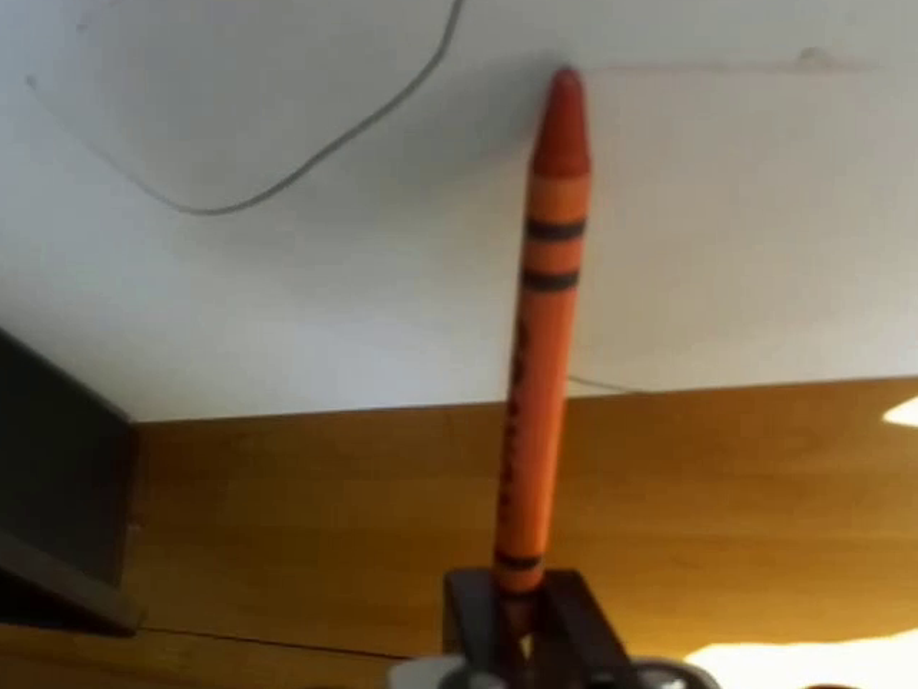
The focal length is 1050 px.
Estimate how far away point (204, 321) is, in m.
0.203
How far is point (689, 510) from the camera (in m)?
0.222
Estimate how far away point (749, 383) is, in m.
0.173
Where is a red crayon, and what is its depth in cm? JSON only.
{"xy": [543, 337], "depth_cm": 13.4}
